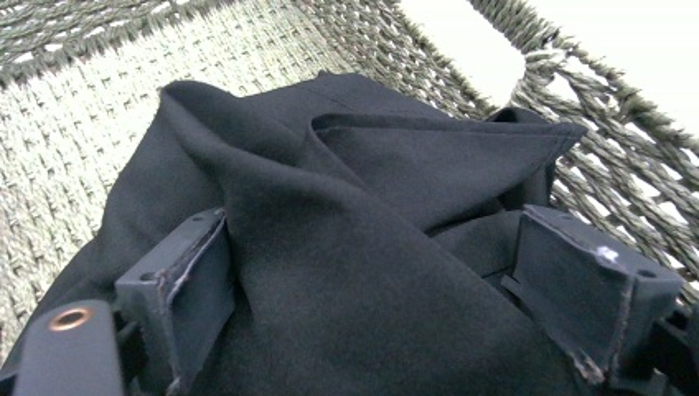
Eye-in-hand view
what's the gap in depth from the black garment at (355, 240) to the spot at (119, 51)
In cm, please.
17.1cm
What's the depth of the spot at (157, 373) in this frame (cm)?
6.3cm
Check which of the spot at (475, 185) and the spot at (246, 50) is farther from the camera.
The spot at (246, 50)
If I'm looking through this camera, how far away is the spot at (388, 180) (cm)?
9.7cm
how far is the spot at (388, 180) from the black garment at (355, 240) in real life
In cm, please.
2.6cm
what's the real distance the spot at (475, 185) to the spot at (213, 225)
In cm, please.
6.8cm
Need depth of the spot at (216, 254) from the camera. In cm, please.
8.1cm
